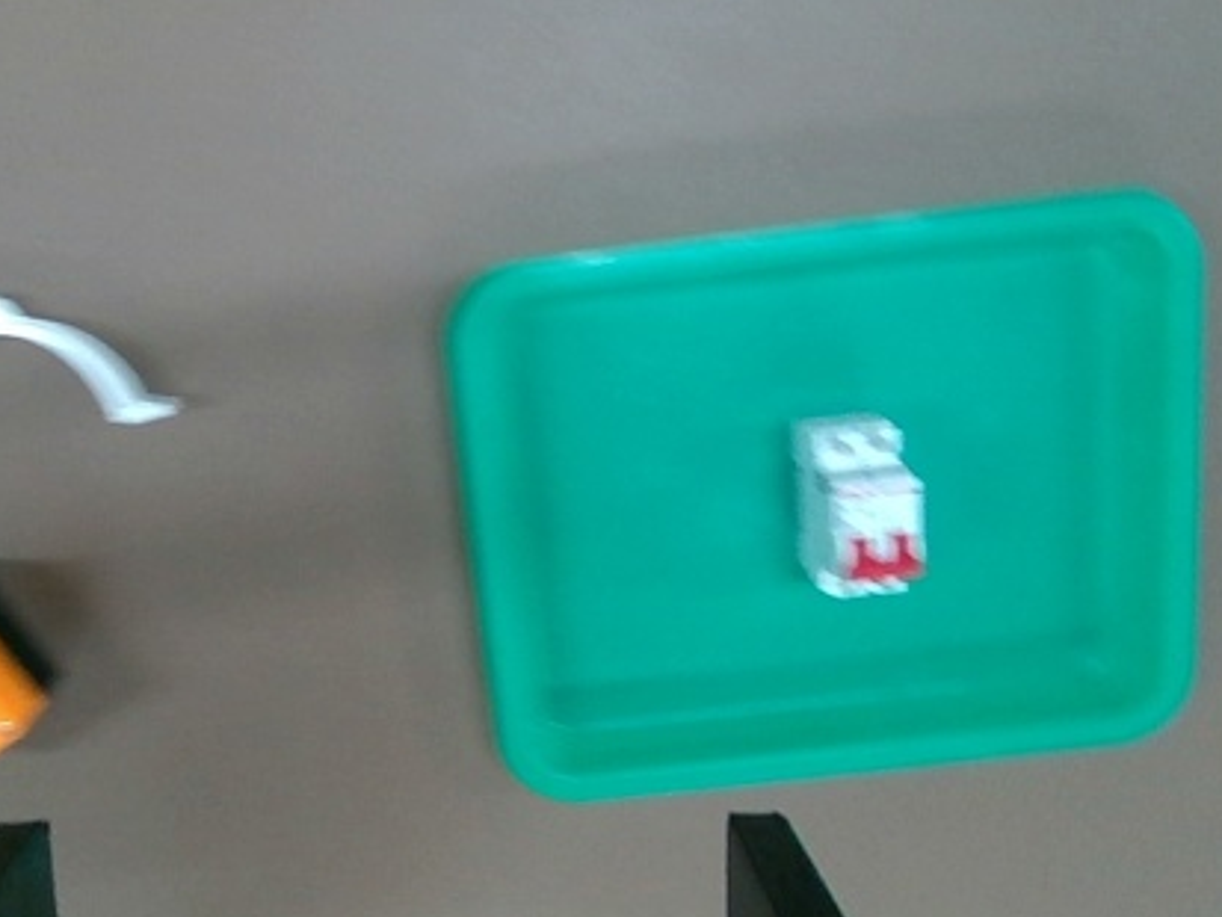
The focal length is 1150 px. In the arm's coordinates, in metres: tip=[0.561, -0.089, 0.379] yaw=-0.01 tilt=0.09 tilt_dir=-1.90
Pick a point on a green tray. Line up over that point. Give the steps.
Green tray: at (522, 563)
Where the gripper would land: (457, 391)
Error right in the picture ≈ 0.030 m
Error up in the picture ≈ -0.086 m
Picture right, in the arm's axes = (cos(yaw), sin(yaw)) = (cos(-0.01), sin(-0.01)) = (1.000, -0.010)
Picture up, in the arm's axes = (-sin(yaw), cos(yaw)) = (0.010, 1.000)
Move = error right × picture right + error up × picture up = 0.030 × (1.000, -0.010) + (-0.086) × (0.010, 1.000) = (0.029, -0.086) m
Goal = tip + move = (0.561, -0.089) + (0.029, -0.086) = (0.590, -0.175) m
Distance to move = √(0.029² + (-0.086)²) = 0.091 m
Lined up already (within 0.02 m)? 0.091 ≥ 0.02, so no
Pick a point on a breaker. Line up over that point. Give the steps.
Breaker: at (862, 507)
Where the gripper would land: (457, 391)
Error right in the picture ≈ 0.171 m
Error up in the picture ≈ -0.044 m
Picture right, in the arm's axes = (cos(yaw), sin(yaw)) = (cos(-0.01), sin(-0.01)) = (1.000, -0.010)
Picture up, in the arm's axes = (-sin(yaw), cos(yaw)) = (0.010, 1.000)
Move = error right × picture right + error up × picture up = 0.171 × (1.000, -0.010) + (-0.044) × (0.010, 1.000) = (0.171, -0.046) m
Goal = tip + move = (0.561, -0.089) + (0.171, -0.046) = (0.732, -0.135) m
Distance to move = √(0.171² + (-0.046)²) = 0.177 m
Lined up already (within 0.02 m)? 0.177 ≥ 0.02, so no
